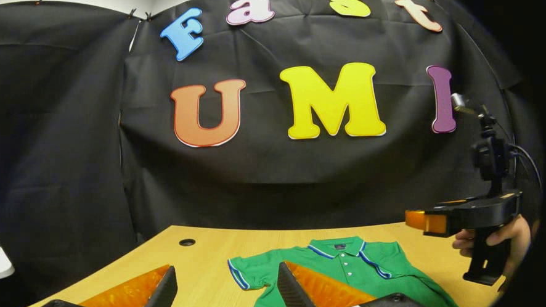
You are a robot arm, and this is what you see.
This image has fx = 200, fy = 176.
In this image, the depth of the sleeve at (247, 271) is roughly 0.36 m.
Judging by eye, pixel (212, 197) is 0.68 m from the camera.
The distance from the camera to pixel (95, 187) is 0.53 m.
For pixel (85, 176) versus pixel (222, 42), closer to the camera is pixel (85, 176).
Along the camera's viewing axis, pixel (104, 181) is 0.57 m out.
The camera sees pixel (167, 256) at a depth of 0.40 m.
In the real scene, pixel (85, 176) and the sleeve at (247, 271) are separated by 0.70 m, point to point.
